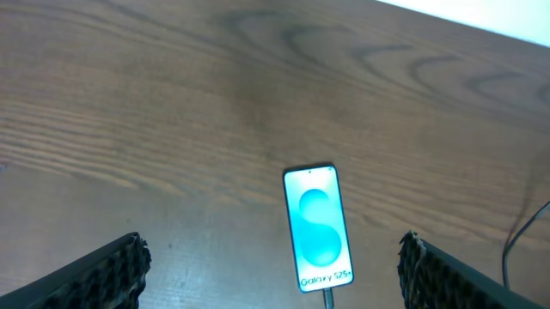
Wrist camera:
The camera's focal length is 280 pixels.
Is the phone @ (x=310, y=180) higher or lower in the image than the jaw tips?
Higher.
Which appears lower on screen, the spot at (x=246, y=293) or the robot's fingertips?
The spot at (x=246, y=293).
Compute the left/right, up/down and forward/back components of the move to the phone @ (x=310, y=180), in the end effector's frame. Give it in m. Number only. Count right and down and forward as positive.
(+0.045, +0.124, +0.251)
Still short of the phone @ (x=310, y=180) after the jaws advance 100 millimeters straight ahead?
Yes.
